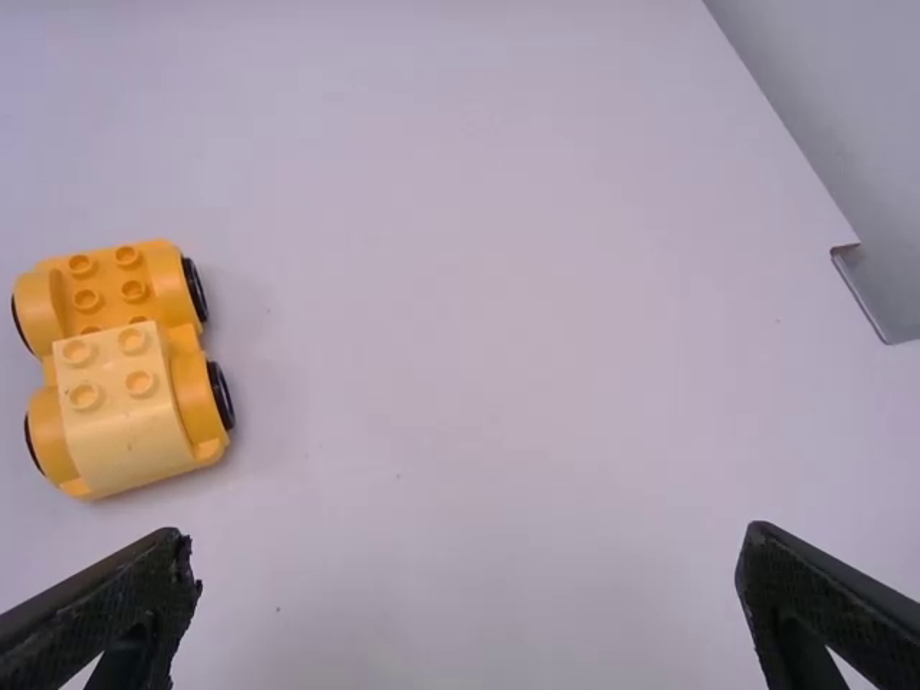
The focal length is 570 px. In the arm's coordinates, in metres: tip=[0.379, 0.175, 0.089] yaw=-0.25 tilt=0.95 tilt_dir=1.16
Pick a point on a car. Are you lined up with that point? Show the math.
Car: at (121, 365)
Going straight down, the gripper lands at: (395, 603)
Error right in the image ≈ -0.095 m
Error up in the image ≈ 0.066 m
Image right, in the arm's axes = (cos(yaw), sin(yaw)) = (cos(-0.25), sin(-0.25)) = (0.969, -0.247)
Image up, in the arm's axes = (-sin(yaw), cos(yaw)) = (0.247, 0.969)
Move = error right × image right + error up × image up = -0.095 × (0.969, -0.247) + 0.066 × (0.247, 0.969) = (-0.076, 0.087) m
Target = tip + move = (0.379, 0.175) + (-0.076, 0.087) = (0.303, 0.262) m
Distance to move = √((-0.076)² + 0.087²) = 0.116 m
Lined up (within 0.02 m)? 0.116 ≥ 0.02, so no
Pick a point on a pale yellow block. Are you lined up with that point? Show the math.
Pale yellow block: at (128, 411)
Going straight down, the gripper lands at: (395, 603)
Error right in the image ≈ -0.090 m
Error up in the image ≈ 0.052 m
Image right, in the arm's axes = (cos(yaw), sin(yaw)) = (cos(-0.25), sin(-0.25)) = (0.969, -0.247)
Image up, in the arm's axes = (-sin(yaw), cos(yaw)) = (0.247, 0.969)
Move = error right × image right + error up × image up = -0.090 × (0.969, -0.247) + 0.052 × (0.247, 0.969) = (-0.074, 0.073) m
Target = tip + move = (0.379, 0.175) + (-0.074, 0.073) = (0.305, 0.248) m
Distance to move = √((-0.074)² + 0.073²) = 0.104 m
Lined up (within 0.02 m)? 0.104 ≥ 0.02, so no
